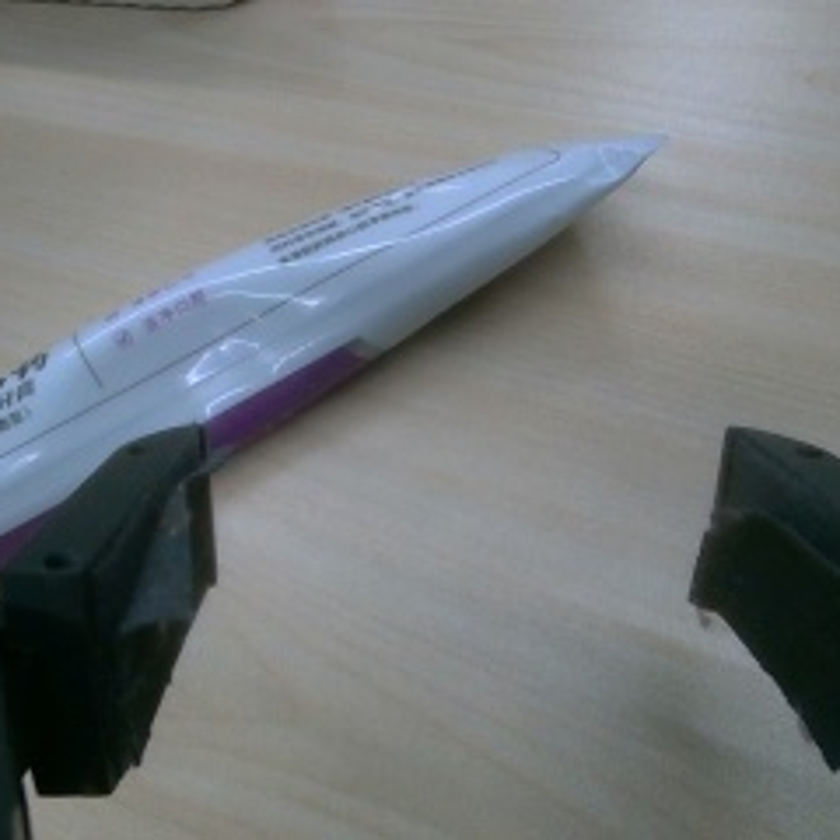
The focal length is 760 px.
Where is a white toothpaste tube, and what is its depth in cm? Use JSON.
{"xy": [236, 341], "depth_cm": 15.1}
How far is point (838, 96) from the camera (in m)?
0.188
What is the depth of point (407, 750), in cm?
12.6
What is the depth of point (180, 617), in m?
0.088
